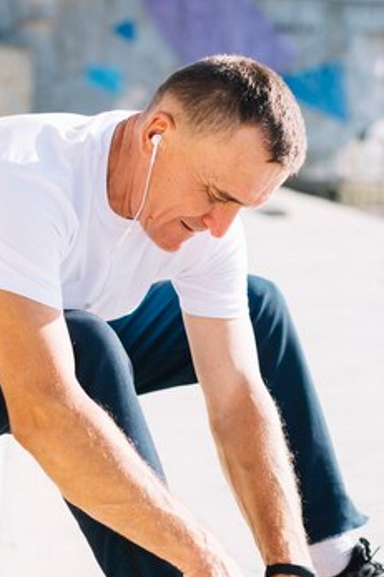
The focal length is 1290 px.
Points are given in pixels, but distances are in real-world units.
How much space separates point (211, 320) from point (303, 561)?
18.5 inches

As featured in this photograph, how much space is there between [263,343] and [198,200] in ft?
1.43

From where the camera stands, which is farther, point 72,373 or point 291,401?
point 291,401

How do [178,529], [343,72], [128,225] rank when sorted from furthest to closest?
[343,72]
[128,225]
[178,529]

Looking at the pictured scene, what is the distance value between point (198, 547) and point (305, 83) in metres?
23.6

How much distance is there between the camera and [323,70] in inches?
979

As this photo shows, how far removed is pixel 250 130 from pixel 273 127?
0.04 meters

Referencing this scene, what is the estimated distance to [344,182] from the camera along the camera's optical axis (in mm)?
25303

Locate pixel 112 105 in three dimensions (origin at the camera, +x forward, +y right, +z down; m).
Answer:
(23.63, -1.45, -3.32)

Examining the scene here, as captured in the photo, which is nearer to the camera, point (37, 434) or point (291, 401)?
point (37, 434)

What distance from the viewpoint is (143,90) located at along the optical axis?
24.0 m

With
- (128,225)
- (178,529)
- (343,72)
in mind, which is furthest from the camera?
(343,72)

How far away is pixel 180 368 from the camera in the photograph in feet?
8.05

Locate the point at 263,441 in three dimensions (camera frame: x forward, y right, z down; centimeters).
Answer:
(210, 12, 25)

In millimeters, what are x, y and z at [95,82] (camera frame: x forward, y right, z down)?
(23660, -1753, -3740)

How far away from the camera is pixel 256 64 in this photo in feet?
6.48

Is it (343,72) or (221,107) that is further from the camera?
(343,72)

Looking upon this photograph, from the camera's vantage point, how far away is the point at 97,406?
1819 mm

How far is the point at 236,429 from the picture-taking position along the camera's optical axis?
84.3 inches

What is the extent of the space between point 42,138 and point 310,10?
23.3 meters

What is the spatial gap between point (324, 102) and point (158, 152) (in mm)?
23402

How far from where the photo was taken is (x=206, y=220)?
2035 mm

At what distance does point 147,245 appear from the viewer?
2155 mm
